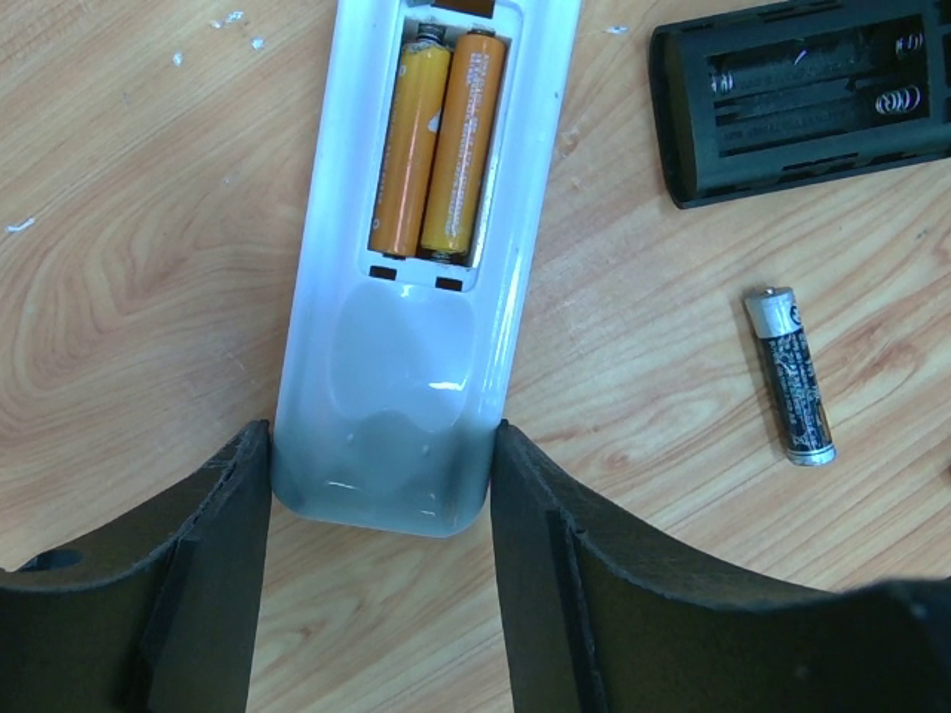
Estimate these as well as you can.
Prompt: Is the gripper going to be short of the black remote control at <818, 89> even after moving 0.04m in the direction it points? Answer yes or no.
Response: yes

Prompt: Depth estimate for the white remote control at <401, 357>, please. Give it in meters. Roughly is fine.
Response: 0.14m

Prompt: What's the sideways correction so the jaws line up with the black remote control at <818, 89> in meters? Roughly is fine.
Response: 0.10m right

